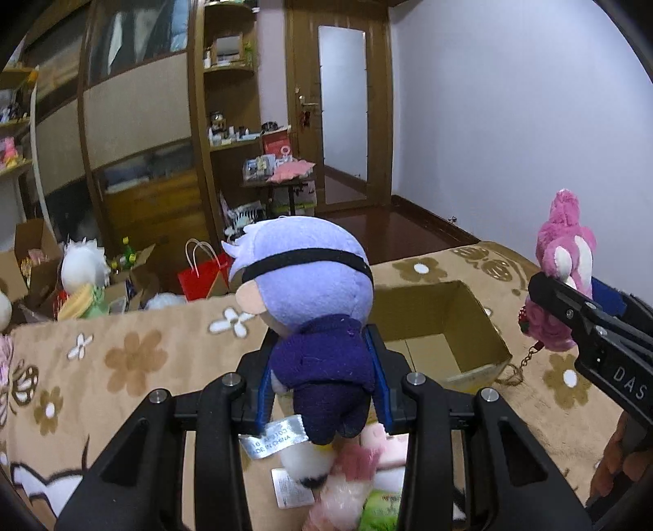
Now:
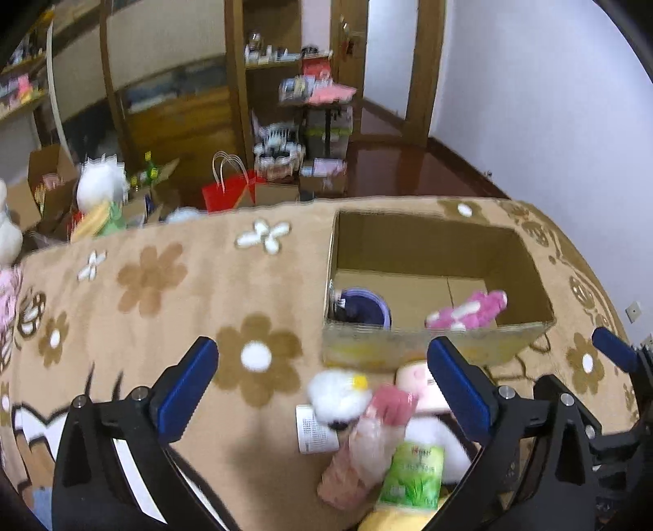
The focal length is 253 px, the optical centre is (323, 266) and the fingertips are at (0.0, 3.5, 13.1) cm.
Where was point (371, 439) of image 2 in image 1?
[339, 491]
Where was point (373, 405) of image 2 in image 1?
[338, 462]
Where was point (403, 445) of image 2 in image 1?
[372, 495]
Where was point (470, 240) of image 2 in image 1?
[420, 300]
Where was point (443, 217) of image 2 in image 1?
[390, 284]
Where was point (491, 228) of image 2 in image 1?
[437, 285]
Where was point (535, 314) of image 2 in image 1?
[490, 357]
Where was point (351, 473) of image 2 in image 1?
[326, 522]
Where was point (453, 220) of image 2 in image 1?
[400, 285]
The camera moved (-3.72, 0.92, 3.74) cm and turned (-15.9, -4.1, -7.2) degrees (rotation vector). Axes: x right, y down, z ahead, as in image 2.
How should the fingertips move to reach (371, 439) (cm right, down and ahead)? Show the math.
In image 1: (339, 491)
Lens distortion: too large to triangulate
Depth ≈ 18.1 cm
Right of the camera ≈ 4.2 cm
Down from the camera ≈ 15.1 cm
From the fingertips = (right, down, depth) - fingertips = (4.2, 15.1, 18.1) - (0.0, 3.5, 13.1) = (4.2, 11.6, 5.0) cm
Would the fingertips close on that exact spot? no
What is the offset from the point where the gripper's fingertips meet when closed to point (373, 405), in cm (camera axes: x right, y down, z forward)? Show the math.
In image 1: (338, 462)
Lens distortion: too large to triangulate
Depth ≈ 20.6 cm
Right of the camera ≈ 4.6 cm
Down from the camera ≈ 12.9 cm
From the fingertips = (right, down, depth) - fingertips = (4.6, 12.9, 20.6) - (0.0, 3.5, 13.1) = (4.6, 9.4, 7.5) cm
Would the fingertips close on that exact spot? no
